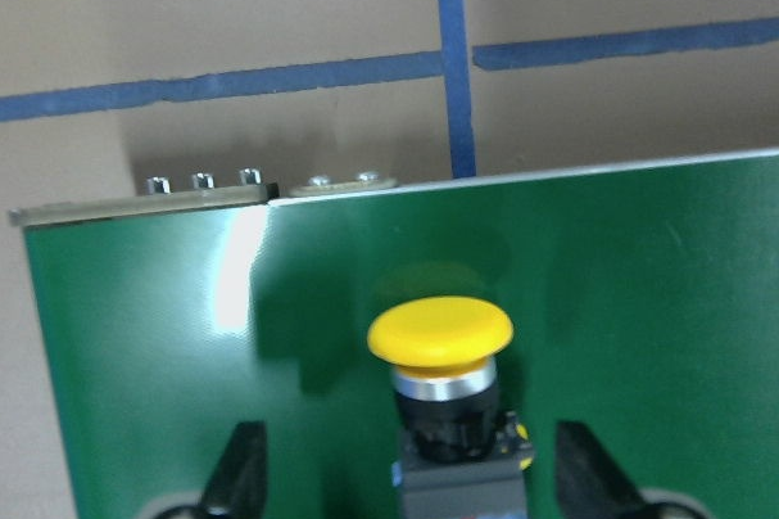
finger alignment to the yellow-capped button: right: 0.3 inches / up: 1.1 inches
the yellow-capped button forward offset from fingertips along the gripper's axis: 0.5 inches
